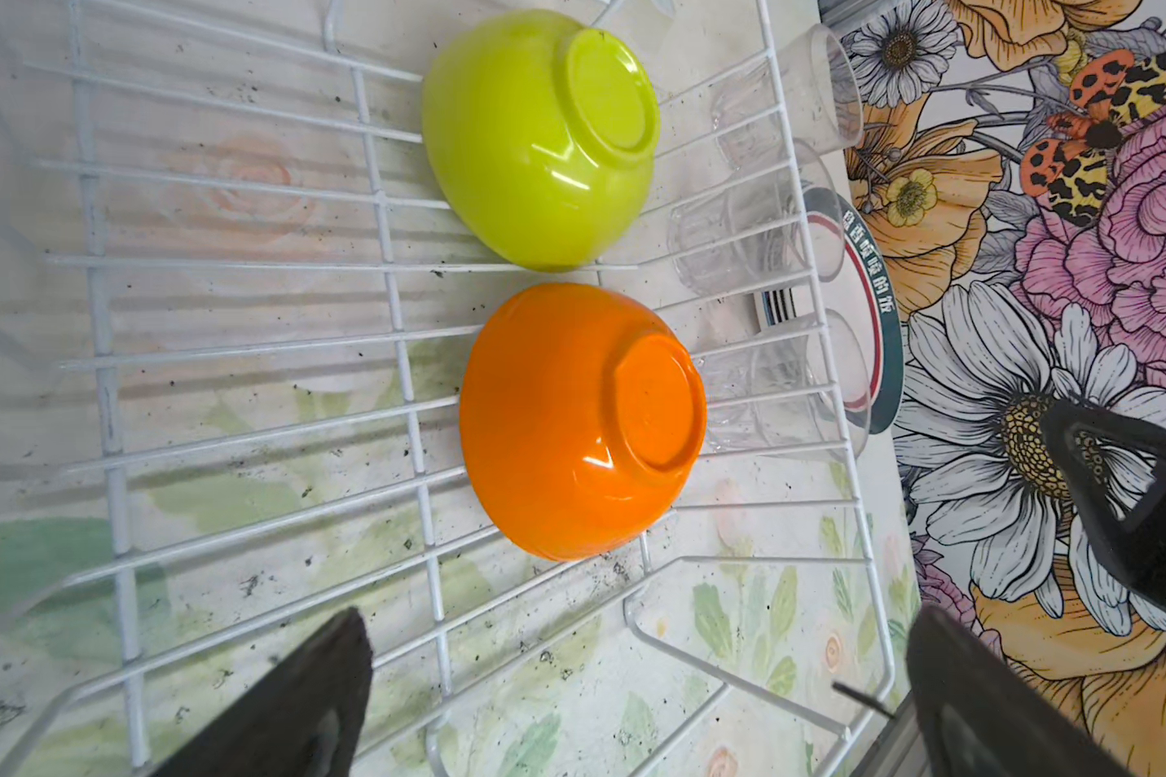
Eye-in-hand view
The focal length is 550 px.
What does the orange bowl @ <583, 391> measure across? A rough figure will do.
10cm

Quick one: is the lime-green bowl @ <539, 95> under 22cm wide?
yes

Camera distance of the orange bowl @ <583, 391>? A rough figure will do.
20cm

